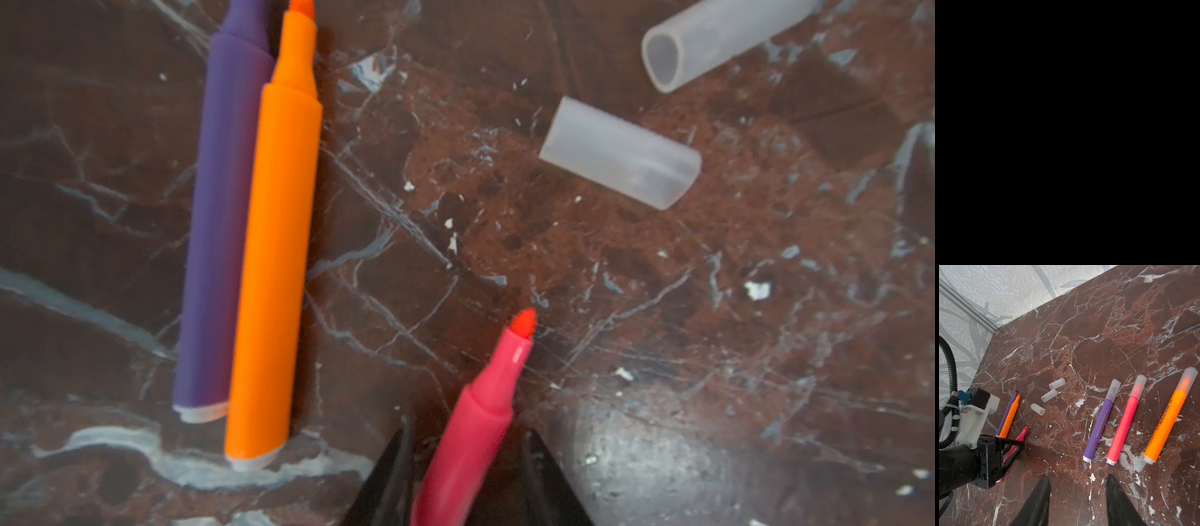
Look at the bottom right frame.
- Euclidean distance to the uncapped pink-red pen @ column 1021, row 435 from fingertips: 27.1 cm
